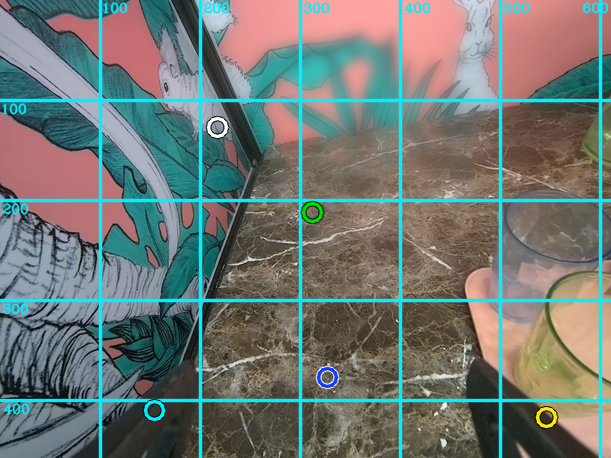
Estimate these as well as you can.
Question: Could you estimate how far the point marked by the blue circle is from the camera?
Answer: 34.5 centimetres

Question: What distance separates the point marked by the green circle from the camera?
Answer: 52.8 centimetres

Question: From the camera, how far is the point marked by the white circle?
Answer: 62.4 centimetres

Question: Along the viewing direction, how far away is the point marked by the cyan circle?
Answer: 7.9 centimetres

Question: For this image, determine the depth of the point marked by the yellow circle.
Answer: 6.4 centimetres

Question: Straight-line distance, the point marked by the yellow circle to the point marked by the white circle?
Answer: 66.4 centimetres

